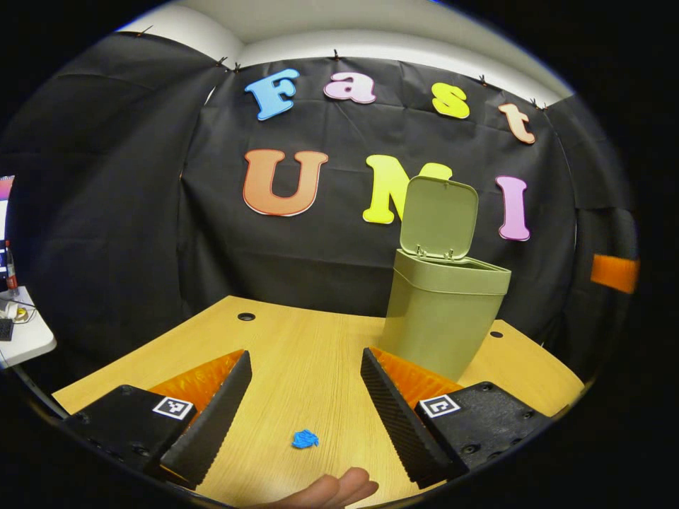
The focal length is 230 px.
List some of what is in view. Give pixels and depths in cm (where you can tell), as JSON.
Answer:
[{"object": "blue crumpled paper", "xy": [305, 439]}, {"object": "wooden desktop", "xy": [298, 346], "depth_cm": 47.4}]

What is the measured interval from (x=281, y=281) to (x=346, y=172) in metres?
0.484

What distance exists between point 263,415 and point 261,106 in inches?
43.68

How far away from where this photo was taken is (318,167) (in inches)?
28.63

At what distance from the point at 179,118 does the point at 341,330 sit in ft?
3.532

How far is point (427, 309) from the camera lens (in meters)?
0.327

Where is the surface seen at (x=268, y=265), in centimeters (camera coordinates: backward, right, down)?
(-74.1, -24.1, 4.2)

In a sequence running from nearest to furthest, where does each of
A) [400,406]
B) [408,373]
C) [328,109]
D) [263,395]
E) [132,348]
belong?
[400,406] < [408,373] < [263,395] < [132,348] < [328,109]

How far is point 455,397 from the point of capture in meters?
0.068

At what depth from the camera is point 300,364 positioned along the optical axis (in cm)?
40.6

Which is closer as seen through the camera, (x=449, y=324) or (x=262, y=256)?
(x=449, y=324)

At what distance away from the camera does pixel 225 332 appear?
47.7 centimetres

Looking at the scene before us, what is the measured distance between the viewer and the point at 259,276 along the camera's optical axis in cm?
74.3

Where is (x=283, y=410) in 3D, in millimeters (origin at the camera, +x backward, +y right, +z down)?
(-263, -76, 273)

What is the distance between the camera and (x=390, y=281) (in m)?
0.767

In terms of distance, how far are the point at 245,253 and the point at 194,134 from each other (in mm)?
651

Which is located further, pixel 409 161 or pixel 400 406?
pixel 409 161

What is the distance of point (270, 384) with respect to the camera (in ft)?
1.065
